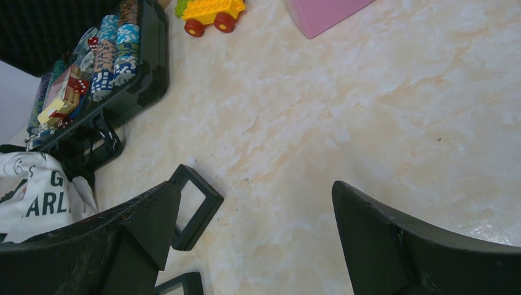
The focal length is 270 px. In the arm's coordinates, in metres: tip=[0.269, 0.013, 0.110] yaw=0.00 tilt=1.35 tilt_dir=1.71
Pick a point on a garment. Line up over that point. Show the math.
Garment: pixel (49, 202)
Spot straight below the gripper: (318, 216)
Error right in the picture ~ -0.356 m
Error up in the picture ~ 0.043 m
Picture right, in the arm's axes = (cos(yaw), sin(yaw)) = (cos(0.00), sin(0.00)) = (1.000, 0.000)
Picture up, in the arm's axes = (-sin(yaw), cos(yaw)) = (0.000, 1.000)
Move = error right * picture right + error up * picture up = -0.356 * (1.000, 0.000) + 0.043 * (0.000, 1.000) = (-0.356, 0.043) m
New position = tip + move = (0.269, 0.013) + (-0.356, 0.043) = (-0.087, 0.056) m
Length of the move = sqrt((-0.356)**2 + 0.043**2) = 0.359 m
Lined up already (within 0.02 m)? 0.359 >= 0.02, so no
